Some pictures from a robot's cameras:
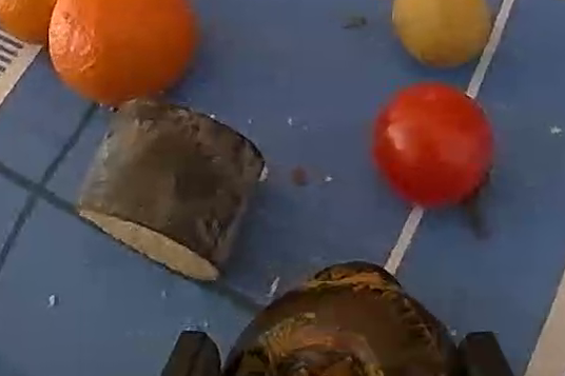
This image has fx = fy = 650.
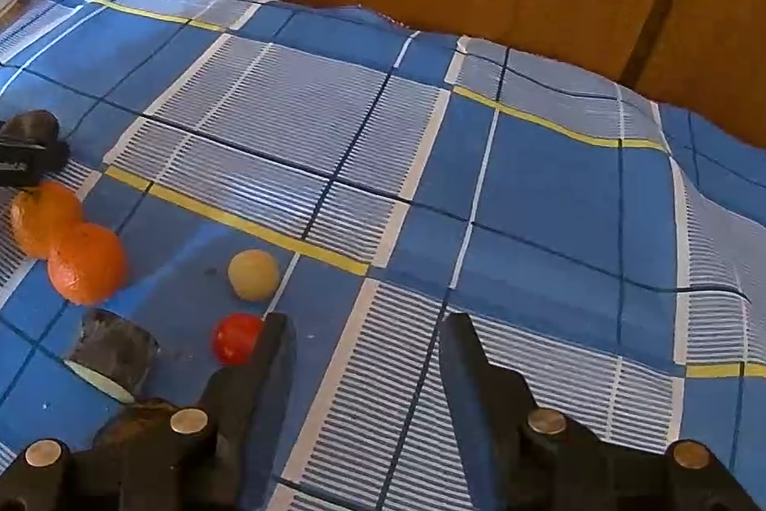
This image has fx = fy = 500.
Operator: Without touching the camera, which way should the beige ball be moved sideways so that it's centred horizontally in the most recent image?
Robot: Right
